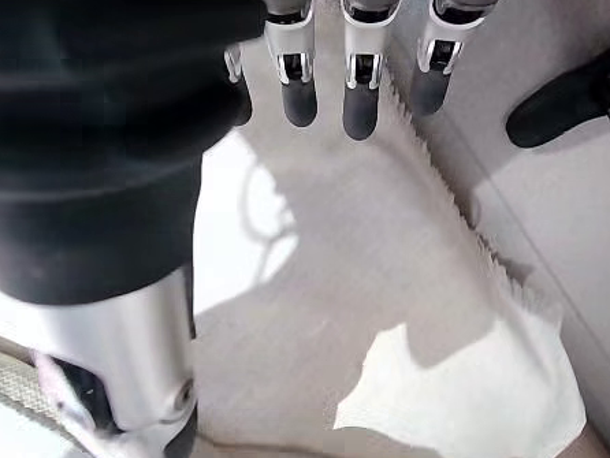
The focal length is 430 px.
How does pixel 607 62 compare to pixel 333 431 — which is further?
pixel 607 62

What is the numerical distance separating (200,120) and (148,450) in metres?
0.091

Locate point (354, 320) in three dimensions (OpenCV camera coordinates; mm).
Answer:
(46, 84, 393)

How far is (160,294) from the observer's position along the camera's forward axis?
9.1 cm

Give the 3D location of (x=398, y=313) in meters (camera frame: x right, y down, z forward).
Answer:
(0.090, 0.081, 0.414)

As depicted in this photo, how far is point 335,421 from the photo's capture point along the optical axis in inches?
15.43

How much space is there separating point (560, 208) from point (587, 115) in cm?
16.0

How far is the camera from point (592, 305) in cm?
75.6

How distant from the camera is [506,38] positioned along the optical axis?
0.553 m

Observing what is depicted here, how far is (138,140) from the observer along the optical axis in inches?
2.63

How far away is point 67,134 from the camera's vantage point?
0.062 meters

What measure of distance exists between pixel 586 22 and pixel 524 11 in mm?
80

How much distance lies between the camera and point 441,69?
166mm

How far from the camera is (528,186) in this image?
2.130 feet

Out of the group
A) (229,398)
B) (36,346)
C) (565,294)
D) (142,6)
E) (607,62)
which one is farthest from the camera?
(565,294)

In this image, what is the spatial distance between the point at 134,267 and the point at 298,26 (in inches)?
4.15

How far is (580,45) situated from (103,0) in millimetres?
659

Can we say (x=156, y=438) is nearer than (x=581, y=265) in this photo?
Yes

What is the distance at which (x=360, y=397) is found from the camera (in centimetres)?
40.1

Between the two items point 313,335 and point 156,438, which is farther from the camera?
point 313,335

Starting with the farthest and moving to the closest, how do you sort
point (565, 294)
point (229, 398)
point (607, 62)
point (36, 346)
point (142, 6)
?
point (565, 294) → point (607, 62) → point (229, 398) → point (36, 346) → point (142, 6)

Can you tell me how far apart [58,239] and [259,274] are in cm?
27.9

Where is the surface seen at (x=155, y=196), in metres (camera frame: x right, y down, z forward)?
(-0.027, -0.006, 0.078)
